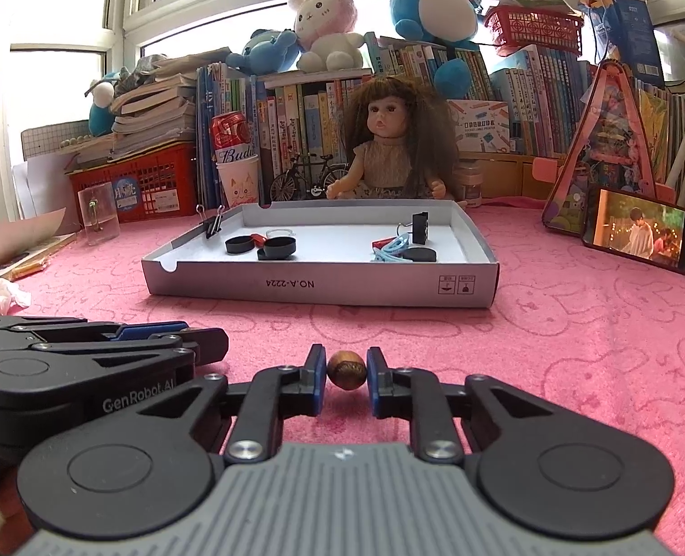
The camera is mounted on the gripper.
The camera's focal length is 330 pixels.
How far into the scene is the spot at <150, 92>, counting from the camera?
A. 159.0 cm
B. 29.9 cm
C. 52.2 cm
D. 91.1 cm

C.

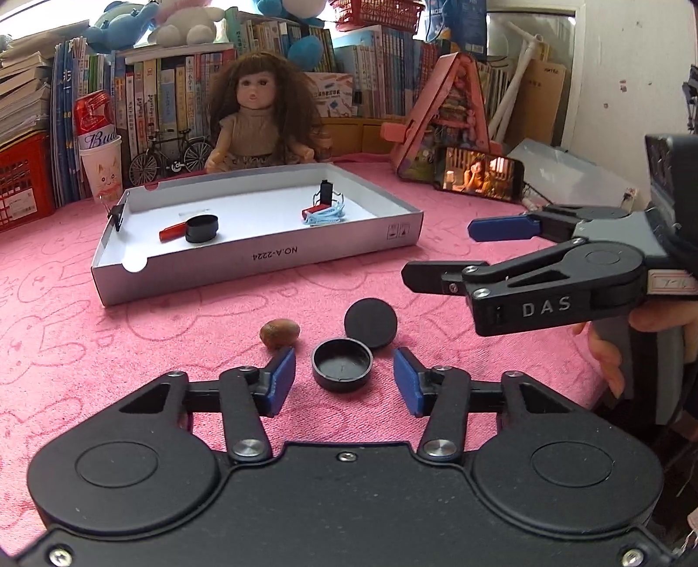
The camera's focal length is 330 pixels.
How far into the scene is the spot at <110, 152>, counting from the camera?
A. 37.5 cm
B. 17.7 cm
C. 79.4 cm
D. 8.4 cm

A.

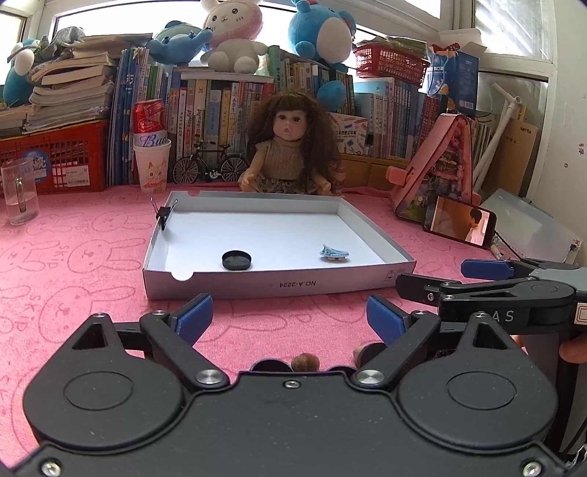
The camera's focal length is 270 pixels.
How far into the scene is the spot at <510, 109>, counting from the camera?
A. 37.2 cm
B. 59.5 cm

B.

